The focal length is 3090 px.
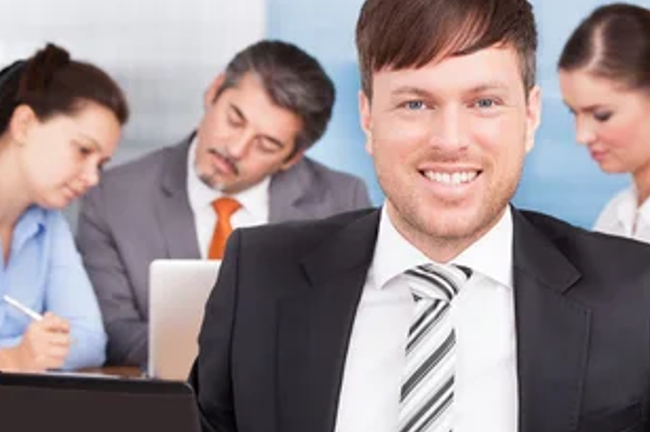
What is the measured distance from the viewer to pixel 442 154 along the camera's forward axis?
4027 mm

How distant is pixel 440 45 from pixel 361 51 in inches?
6.9

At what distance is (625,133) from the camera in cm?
728

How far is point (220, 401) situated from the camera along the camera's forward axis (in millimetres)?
4166

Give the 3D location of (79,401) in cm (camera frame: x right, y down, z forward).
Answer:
(-23, 18, 295)

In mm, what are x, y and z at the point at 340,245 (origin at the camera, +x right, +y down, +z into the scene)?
(22, 40, 4232)

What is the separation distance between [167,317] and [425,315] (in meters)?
2.10

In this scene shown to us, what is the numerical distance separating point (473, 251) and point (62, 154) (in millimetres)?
3777

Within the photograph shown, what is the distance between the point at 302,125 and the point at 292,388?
14.5 feet

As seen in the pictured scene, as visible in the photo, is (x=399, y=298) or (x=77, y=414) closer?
(x=77, y=414)

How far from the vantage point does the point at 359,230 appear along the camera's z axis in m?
4.26

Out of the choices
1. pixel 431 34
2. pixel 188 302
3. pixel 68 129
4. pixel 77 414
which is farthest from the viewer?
pixel 68 129

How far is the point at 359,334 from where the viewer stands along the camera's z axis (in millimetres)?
4138

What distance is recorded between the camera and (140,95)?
899 cm

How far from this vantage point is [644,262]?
4150 mm

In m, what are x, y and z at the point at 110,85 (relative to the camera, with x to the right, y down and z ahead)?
(-0.55, -0.34, 8.01)

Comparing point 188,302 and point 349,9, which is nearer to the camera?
point 188,302

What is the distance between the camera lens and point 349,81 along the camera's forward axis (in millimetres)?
9186

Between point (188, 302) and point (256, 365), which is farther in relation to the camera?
point (188, 302)

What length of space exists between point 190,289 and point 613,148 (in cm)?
157

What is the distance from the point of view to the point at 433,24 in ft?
13.1

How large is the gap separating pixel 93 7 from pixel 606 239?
15.9 feet

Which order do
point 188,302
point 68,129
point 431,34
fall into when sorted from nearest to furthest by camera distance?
1. point 431,34
2. point 188,302
3. point 68,129
